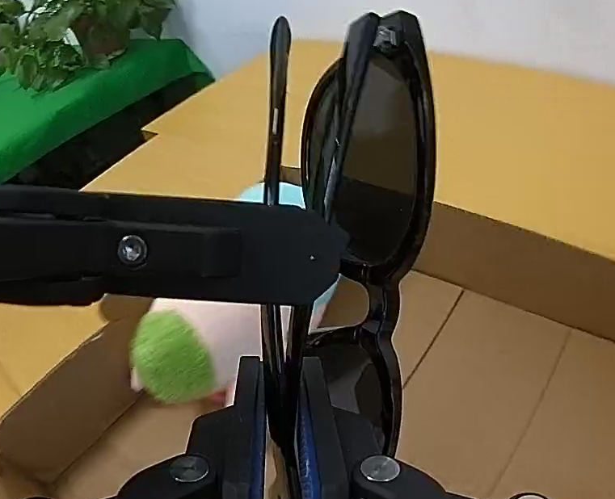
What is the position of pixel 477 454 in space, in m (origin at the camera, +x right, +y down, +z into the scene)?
(0.115, 0.137, 0.299)

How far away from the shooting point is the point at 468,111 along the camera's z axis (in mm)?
639

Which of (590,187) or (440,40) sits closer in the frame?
(590,187)

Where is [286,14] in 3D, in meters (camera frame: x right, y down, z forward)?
(-0.038, -0.480, 0.932)

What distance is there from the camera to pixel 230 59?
1118mm

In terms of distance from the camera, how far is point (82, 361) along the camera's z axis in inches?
13.36

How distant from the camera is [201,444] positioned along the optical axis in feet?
0.29

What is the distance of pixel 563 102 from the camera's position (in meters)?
0.62

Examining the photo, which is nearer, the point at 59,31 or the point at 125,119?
the point at 59,31

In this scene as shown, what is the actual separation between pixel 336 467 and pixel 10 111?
4.339 ft

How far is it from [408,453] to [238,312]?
0.15 meters

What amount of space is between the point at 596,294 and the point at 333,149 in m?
0.29

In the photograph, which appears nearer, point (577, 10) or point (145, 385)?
point (145, 385)

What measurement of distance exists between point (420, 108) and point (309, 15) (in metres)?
0.89

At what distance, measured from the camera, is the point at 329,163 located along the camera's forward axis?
0.397 feet

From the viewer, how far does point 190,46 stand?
3.842 feet

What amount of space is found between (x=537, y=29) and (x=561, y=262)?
1.685 ft

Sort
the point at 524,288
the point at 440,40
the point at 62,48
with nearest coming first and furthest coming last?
the point at 524,288
the point at 440,40
the point at 62,48

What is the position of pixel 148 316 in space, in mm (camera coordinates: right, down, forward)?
(-103, 44, 310)

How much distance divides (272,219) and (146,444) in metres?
0.31

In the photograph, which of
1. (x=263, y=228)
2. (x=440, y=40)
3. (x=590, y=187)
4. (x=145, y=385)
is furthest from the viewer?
(x=440, y=40)

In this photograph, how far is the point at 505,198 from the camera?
19.41 inches

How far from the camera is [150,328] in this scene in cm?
30.2
